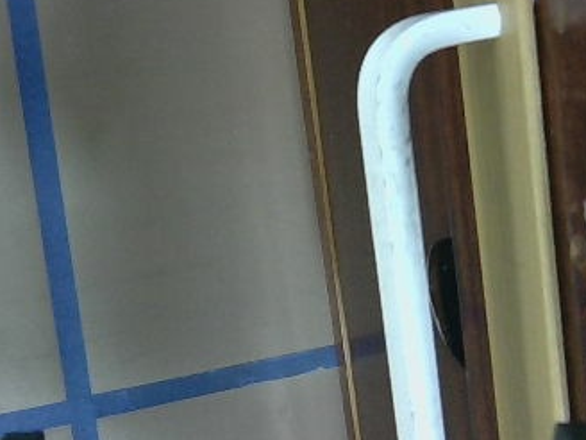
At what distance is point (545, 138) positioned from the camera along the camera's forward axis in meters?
0.184

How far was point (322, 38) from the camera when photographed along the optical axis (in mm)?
305

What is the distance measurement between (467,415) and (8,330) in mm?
176

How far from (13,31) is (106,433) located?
16.4cm

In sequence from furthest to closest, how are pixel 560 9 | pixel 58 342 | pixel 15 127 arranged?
pixel 58 342 → pixel 15 127 → pixel 560 9

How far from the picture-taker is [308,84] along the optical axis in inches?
12.90

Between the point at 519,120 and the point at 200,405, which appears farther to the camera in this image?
the point at 200,405

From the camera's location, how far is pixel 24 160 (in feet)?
1.004

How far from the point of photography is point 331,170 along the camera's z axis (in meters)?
0.328

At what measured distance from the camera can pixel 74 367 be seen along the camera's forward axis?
0.328 metres

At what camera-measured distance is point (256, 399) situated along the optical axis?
0.358 m

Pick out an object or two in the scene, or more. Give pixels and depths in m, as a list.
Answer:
- pale yellow oblong backplate (515, 163): 0.192 m
- thin white bent-rod handle (393, 306): 0.194 m

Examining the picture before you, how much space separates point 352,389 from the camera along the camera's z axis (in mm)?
359

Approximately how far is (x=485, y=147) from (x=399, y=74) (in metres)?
0.035

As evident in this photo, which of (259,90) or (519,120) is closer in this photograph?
(519,120)

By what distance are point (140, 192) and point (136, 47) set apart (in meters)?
0.057

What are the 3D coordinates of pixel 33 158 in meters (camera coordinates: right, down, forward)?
(-0.098, -0.023, 0.307)

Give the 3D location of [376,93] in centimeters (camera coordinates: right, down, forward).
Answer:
(1.8, -2.7, 18.0)
